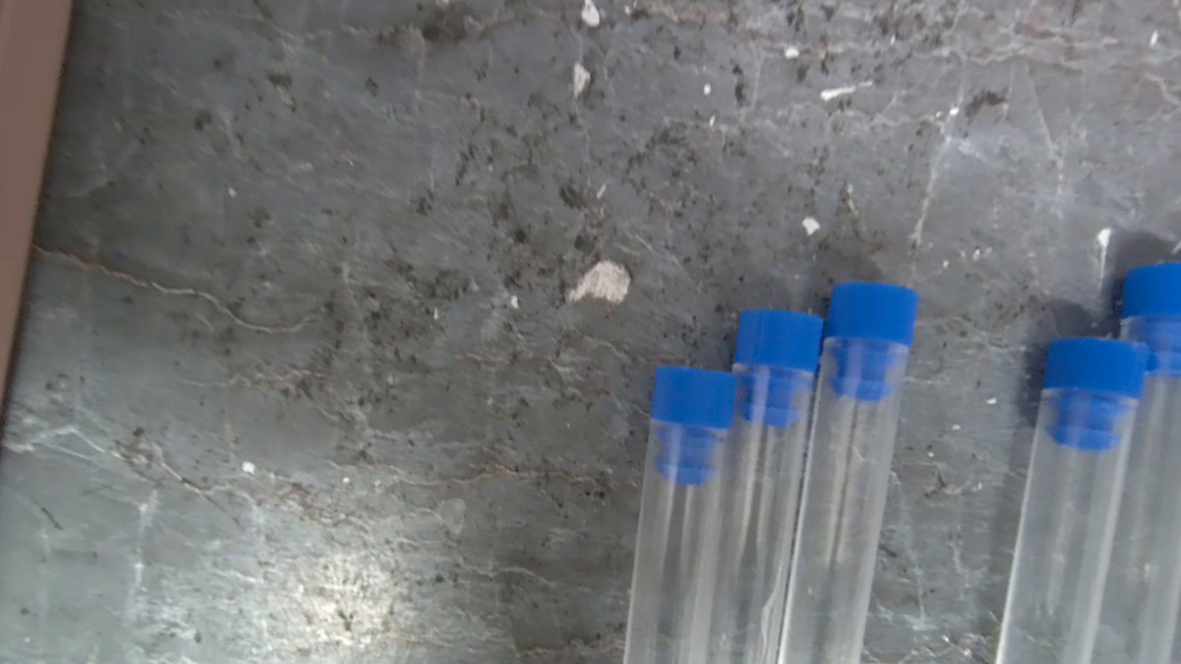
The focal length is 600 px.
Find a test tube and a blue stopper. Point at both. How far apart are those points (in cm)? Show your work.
Test tube: pixel (1096, 370), depth ≈ 11.8 cm
Blue stopper: pixel (871, 311), depth ≈ 11.4 cm
Difference in the image plane ≈ 4.8 cm
Depth difference = 11.8 - 11.4 = 0.4 cm
Distance = sqrt(difference in the image plane^2 + depth difference^2) = sqrt(4.8^2 + 0.4^2) = 4.8 cm
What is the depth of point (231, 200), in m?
0.117
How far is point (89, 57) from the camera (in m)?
0.115
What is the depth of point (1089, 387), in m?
0.119
